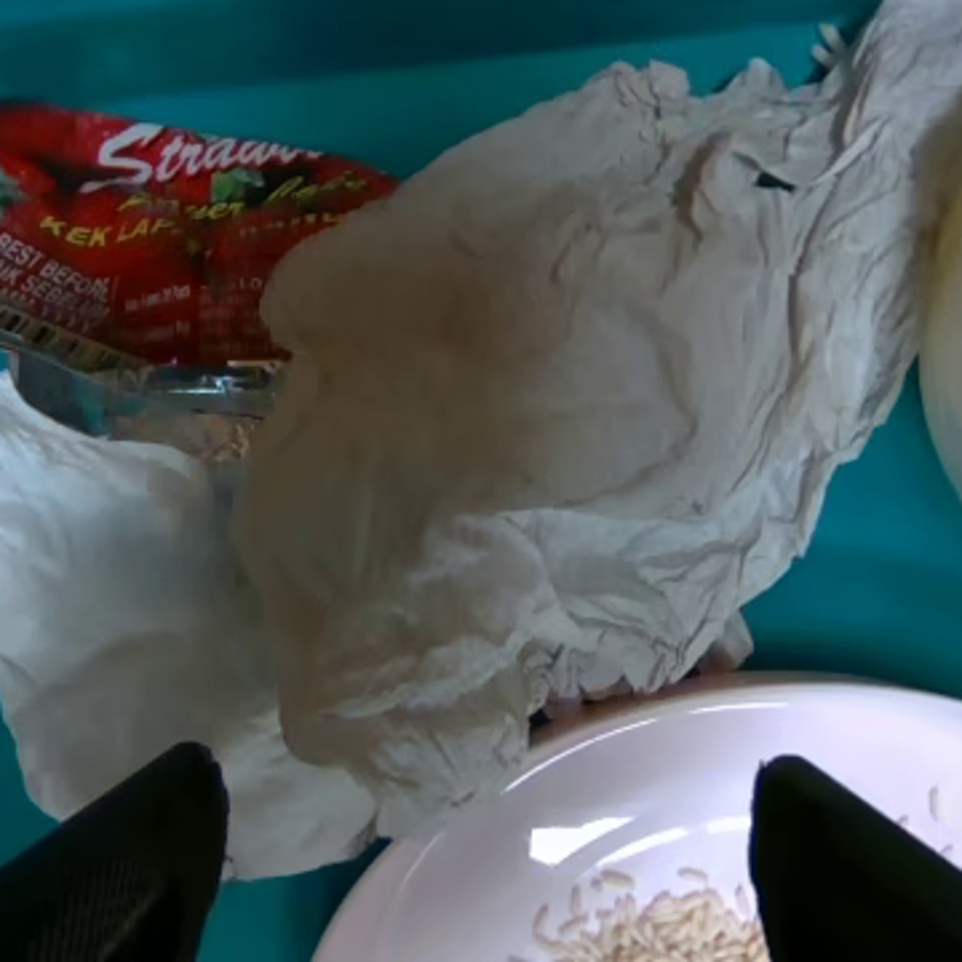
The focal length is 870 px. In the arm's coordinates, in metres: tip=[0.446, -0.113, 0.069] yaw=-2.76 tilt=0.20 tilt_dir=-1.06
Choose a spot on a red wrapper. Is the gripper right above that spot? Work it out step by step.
Red wrapper: pixel (153, 239)
Where the gripper would land: (489, 693)
Error right in the picture: about -0.049 m
Error up in the picture: about 0.058 m
Picture right, in the arm's axes = (cos(yaw), sin(yaw)) = (cos(-2.76), sin(-2.76)) = (-0.928, -0.372)
Picture up, in the arm's axes = (-sin(yaw), cos(yaw)) = (0.372, -0.928)
Move = error right * picture right + error up * picture up = -0.049 * (-0.928, -0.372) + 0.058 * (0.372, -0.928) = (0.067, -0.036) m
Target = tip + move = (0.446, -0.113) + (0.067, -0.036) = (0.513, -0.149) m
Length of the move = sqrt(0.067^2 + (-0.036)^2) = 0.076 m
Lined up (within 0.02 m)? 0.076 >= 0.02, so no
